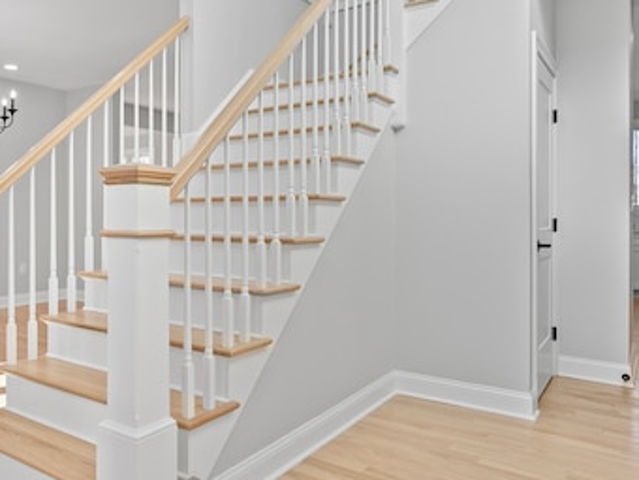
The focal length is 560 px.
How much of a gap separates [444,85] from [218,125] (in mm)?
1852

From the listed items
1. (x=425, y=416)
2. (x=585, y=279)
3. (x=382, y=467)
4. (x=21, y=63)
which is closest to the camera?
(x=382, y=467)

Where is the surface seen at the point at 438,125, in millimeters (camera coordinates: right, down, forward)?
(647, -656, 3348)

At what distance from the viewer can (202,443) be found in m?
1.82

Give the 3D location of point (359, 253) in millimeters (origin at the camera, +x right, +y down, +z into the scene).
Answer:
(185, 68, 2981)

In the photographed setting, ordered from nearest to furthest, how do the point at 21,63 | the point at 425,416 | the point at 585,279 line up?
the point at 425,416 < the point at 585,279 < the point at 21,63

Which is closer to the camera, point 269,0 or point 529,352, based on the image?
point 529,352

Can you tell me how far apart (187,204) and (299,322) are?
789 mm

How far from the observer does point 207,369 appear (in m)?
1.88

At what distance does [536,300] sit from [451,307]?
426mm

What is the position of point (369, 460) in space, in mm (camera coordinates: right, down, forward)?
(190, 940, 2467)

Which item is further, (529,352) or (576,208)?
(576,208)

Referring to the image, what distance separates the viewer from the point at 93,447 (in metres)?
1.94

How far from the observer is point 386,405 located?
3193 mm

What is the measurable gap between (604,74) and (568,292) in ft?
4.57

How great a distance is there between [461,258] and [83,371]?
2.11 m

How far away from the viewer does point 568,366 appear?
3.97 meters

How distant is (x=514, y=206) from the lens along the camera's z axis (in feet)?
10.4

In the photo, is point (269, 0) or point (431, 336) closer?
point (431, 336)

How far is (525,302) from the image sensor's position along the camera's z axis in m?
3.16

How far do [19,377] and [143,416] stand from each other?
0.97 m

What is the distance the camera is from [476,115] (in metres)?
3.26

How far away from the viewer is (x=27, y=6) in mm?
3746
